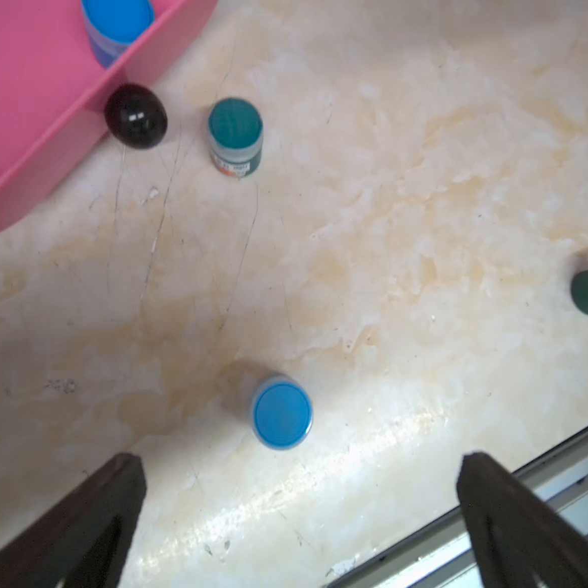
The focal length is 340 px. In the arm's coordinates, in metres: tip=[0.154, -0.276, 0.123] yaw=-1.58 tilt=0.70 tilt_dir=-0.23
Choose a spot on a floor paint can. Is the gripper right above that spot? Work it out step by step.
Floor paint can: at (282, 414)
Going straight down, the gripper lands at: (268, 422)
Error right in the picture ≈ 0.007 m
Error up in the picture ≈ 0.003 m
Picture right, in the arm's axes = (cos(yaw), sin(yaw)) = (cos(-1.58), sin(-1.58)) = (-0.009, -1.000)
Picture up, in the arm's axes = (-sin(yaw), cos(yaw)) = (1.000, -0.009)
Move = error right · picture right + error up · picture up = 0.007 · (-0.009, -1.000) + 0.003 · (1.000, -0.009) = (0.003, -0.007) m
New position = tip + move = (0.154, -0.276) + (0.003, -0.007) = (0.157, -0.283) m
Length of the move = √(0.003² + (-0.007)²) = 0.008 m
Lined up (within 0.02 m)? 0.008 < 0.02, so yes
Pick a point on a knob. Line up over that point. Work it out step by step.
Knob: at (136, 117)
Going straight down, the gripper lands at: (268, 422)
Error right in the picture ≈ -0.072 m
Error up in the picture ≈ 0.142 m
Picture right, in the arm's axes = (cos(yaw), sin(yaw)) = (cos(-1.58), sin(-1.58)) = (-0.009, -1.000)
Picture up, in the arm's axes = (-sin(yaw), cos(yaw)) = (1.000, -0.009)
Move = error right · picture right + error up · picture up = -0.072 · (-0.009, -1.000) + 0.142 · (1.000, -0.009) = (0.143, 0.071) m
New position = tip + move = (0.154, -0.276) + (0.143, 0.071) = (0.297, -0.205) m
Length of the move = √(0.143² + 0.071²) = 0.160 m
Already lined up (within 0.02 m)? 0.160 ≥ 0.02, so no
